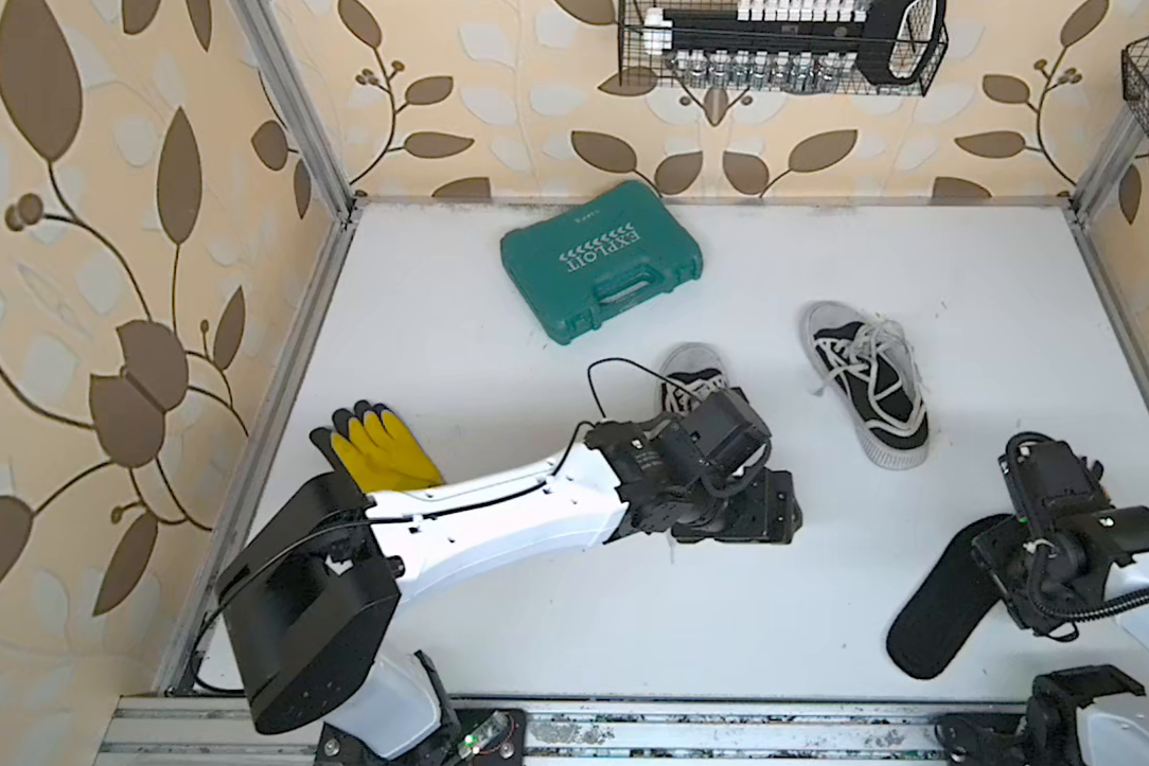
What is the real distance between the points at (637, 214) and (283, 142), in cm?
51.8
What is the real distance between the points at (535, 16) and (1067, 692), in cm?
93.1
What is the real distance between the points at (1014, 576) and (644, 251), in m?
0.60
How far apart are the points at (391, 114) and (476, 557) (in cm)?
82.2
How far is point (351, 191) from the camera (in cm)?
126.1
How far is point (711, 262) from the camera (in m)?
1.17
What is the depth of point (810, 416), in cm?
99.1
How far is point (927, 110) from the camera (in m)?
1.14
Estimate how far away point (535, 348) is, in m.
1.06
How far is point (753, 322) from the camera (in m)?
1.08
